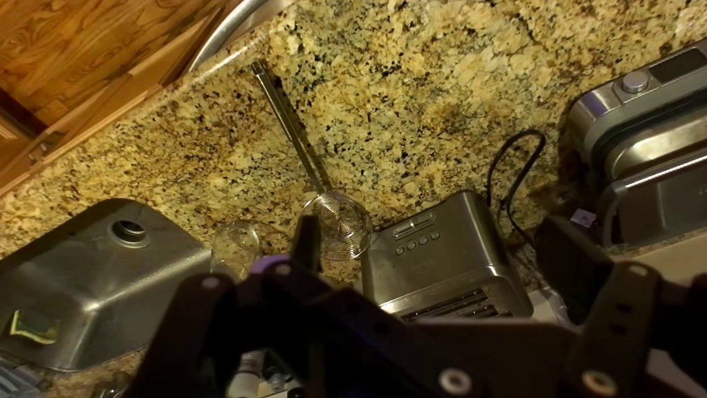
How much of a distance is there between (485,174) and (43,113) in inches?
73.08

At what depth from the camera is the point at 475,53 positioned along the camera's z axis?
603mm

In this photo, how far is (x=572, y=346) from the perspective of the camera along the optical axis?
79 mm

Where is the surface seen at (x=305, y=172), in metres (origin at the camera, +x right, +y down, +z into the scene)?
(-0.092, -0.049, 0.732)

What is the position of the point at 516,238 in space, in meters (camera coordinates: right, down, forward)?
(0.341, 0.082, 0.860)

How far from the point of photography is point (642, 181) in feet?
1.676

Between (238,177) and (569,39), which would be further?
(238,177)

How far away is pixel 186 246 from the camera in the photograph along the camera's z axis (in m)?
1.190

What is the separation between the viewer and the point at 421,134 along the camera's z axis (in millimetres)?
690

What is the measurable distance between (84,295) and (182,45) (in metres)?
0.871

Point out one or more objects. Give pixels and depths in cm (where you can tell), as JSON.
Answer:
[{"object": "sink", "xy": [99, 277], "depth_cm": 129.1}, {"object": "toaster", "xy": [436, 248], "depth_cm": 70.6}, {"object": "wire strainer", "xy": [289, 129]}]

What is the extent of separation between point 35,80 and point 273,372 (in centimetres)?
161.4

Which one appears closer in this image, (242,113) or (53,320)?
(242,113)

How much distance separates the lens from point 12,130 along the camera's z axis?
1.590 metres

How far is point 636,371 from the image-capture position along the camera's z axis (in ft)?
0.232

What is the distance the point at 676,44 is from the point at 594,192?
24.5cm

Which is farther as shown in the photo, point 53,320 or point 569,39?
point 53,320

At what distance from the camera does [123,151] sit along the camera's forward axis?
69.0cm
